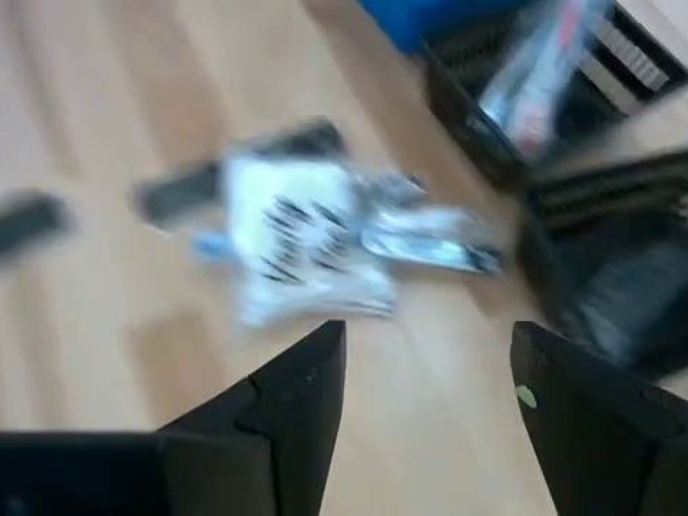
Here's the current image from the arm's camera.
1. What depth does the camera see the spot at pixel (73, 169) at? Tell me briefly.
About 28.0 centimetres.
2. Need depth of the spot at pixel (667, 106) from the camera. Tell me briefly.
Somewhere near 34.4 centimetres.
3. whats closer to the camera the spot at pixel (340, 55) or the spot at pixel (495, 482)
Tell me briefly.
The spot at pixel (495, 482), I think.
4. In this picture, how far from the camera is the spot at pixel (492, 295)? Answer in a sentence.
It's roughly 26.6 centimetres from the lens.
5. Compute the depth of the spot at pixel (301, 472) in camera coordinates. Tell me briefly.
Maybe 7.2 centimetres.
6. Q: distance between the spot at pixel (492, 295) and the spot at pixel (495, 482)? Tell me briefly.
Close to 9.9 centimetres.
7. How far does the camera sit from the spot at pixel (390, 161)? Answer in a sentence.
It's about 30.0 centimetres away.
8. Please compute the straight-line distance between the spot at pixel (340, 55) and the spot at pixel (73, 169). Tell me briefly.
Somewhere around 18.8 centimetres.
